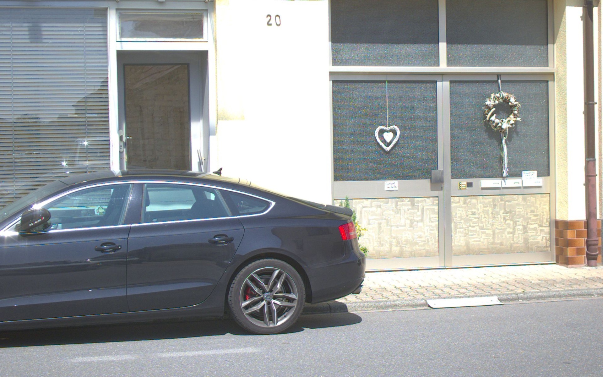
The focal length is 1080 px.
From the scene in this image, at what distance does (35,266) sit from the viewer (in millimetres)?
8434

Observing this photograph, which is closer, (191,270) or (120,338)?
(191,270)

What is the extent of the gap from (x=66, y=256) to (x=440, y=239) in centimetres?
548

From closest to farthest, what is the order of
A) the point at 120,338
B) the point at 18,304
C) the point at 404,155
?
the point at 18,304 → the point at 120,338 → the point at 404,155

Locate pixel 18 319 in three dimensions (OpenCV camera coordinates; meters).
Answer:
(-2.18, 1.04, 8.35)

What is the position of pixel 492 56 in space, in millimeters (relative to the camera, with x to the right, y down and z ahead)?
(2288, -1504, 12720)

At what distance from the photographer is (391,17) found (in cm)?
1244

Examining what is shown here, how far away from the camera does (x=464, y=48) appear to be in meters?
12.6

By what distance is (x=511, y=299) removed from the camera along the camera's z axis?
36.5 feet

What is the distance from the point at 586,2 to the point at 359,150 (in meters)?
3.23

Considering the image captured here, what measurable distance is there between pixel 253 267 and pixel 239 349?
0.80m

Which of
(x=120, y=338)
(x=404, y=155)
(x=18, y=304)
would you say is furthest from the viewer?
(x=404, y=155)

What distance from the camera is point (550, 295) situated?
11.3 metres

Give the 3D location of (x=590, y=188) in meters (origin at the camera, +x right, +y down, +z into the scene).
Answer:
(3.45, 0.05, 12.76)

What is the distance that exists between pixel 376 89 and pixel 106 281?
4.88 metres

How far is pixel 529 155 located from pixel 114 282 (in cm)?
614

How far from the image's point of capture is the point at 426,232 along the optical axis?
12.6m

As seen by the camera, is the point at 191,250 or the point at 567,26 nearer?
the point at 191,250

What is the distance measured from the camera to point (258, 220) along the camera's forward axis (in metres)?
9.10

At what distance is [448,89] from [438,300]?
2798 millimetres

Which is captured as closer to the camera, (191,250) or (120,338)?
(191,250)

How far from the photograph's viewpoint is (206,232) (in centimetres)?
880

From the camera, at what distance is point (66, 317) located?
8461 mm
